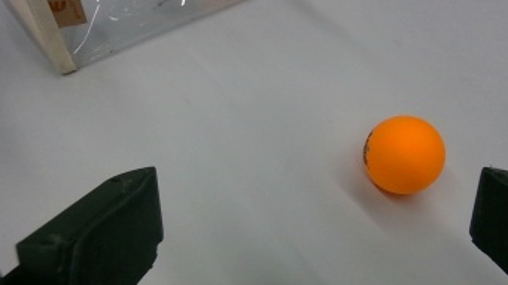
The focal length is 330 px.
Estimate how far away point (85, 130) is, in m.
0.190
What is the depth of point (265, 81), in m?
0.217
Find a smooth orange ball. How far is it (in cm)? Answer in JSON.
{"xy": [404, 146], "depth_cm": 15.0}
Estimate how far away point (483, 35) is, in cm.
25.3
